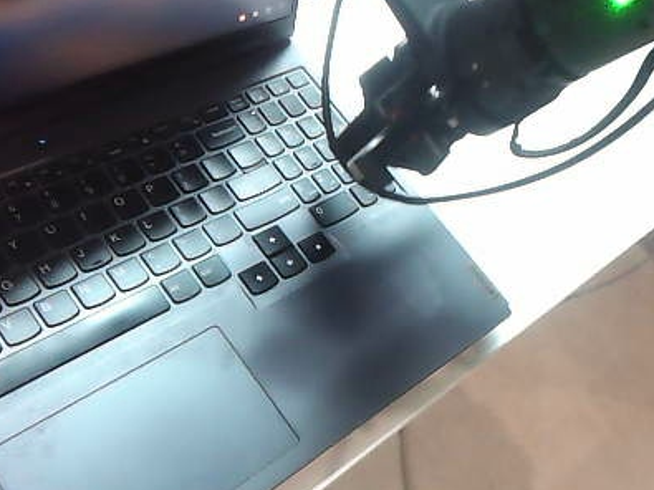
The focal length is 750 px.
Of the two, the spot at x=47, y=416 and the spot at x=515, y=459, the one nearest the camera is the spot at x=47, y=416.
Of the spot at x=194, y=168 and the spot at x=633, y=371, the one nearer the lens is the spot at x=194, y=168.
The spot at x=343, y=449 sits 39.2 cm from the camera.
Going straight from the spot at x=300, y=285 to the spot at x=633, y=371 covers 116.9 cm.
